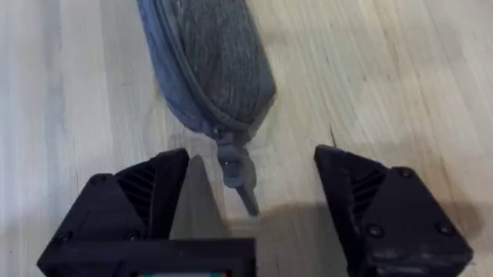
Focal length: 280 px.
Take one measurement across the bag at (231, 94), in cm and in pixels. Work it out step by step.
Actual size: about 7.8 cm
Opposite edges: (175, 115), (273, 80)
Size in the image = sqrt((273 - 175)^2 + (115 - 80)^2) = 104 px
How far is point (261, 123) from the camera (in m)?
0.221
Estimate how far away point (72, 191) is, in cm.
24.6
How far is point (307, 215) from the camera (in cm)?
20.2
